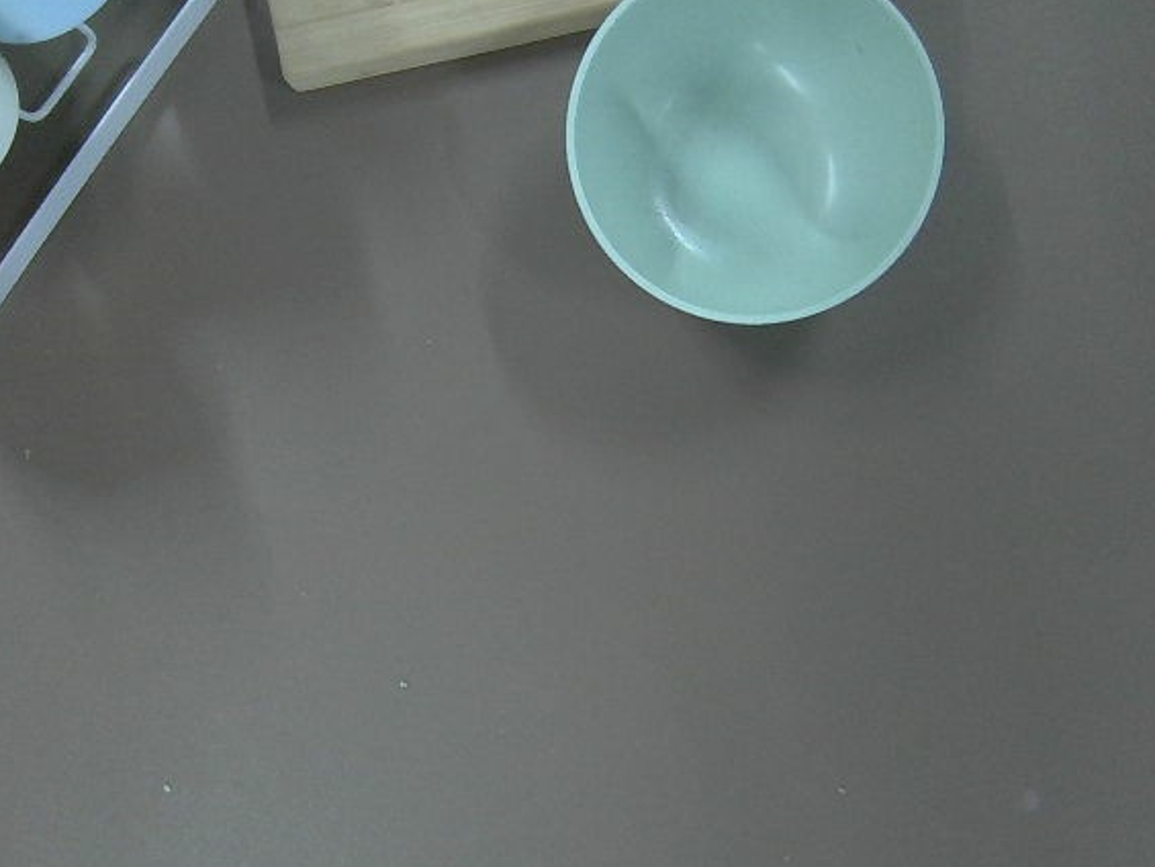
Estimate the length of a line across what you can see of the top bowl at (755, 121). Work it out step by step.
Physical span ≈ 13.5 cm
Opposite edges: (567, 140), (943, 140)
Span in pixels = 943 − 567 = 376 px
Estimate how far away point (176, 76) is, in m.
0.400
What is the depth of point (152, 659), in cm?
40.1
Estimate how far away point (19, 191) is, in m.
0.396
